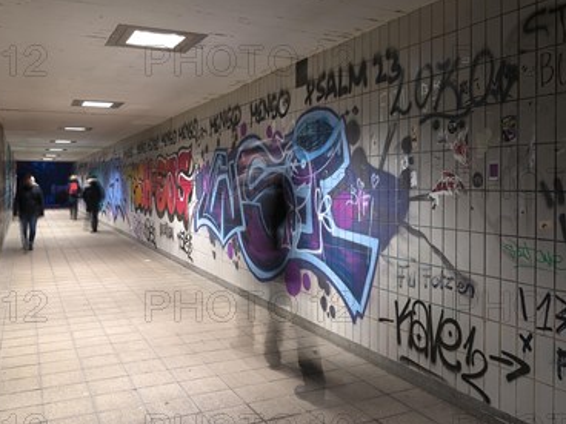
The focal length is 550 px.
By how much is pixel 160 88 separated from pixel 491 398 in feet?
20.7

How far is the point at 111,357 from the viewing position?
17.5 feet

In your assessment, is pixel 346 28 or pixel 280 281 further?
pixel 280 281

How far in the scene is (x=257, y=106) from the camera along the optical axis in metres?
7.54

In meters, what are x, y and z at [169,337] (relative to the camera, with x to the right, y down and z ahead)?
(-1.23, 1.37, 5.99)

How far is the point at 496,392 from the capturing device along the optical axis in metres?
3.78

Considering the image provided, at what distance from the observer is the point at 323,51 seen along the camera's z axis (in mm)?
5889

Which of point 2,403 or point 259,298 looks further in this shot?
point 259,298

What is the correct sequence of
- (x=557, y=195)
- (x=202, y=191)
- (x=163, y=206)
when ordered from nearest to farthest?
(x=557, y=195) < (x=202, y=191) < (x=163, y=206)

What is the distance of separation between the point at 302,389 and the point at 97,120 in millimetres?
9128

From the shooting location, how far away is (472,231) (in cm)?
397

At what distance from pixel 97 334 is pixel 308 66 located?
382cm

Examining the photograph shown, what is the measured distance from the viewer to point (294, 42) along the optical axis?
18.4 feet

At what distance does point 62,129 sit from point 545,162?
1279cm

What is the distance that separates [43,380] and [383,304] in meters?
3.05

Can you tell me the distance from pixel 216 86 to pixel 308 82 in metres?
2.32

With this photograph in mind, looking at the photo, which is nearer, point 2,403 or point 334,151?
point 2,403

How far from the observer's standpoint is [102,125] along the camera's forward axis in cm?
1278

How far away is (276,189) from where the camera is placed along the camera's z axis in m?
6.99

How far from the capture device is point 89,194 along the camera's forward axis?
1820cm

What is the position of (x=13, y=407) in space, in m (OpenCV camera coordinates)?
(-2.04, 1.48, 4.16)

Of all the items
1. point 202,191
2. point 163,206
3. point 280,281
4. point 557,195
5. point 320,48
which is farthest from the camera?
point 163,206

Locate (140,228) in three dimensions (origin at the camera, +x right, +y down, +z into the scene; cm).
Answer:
(-388, 45, 1507)
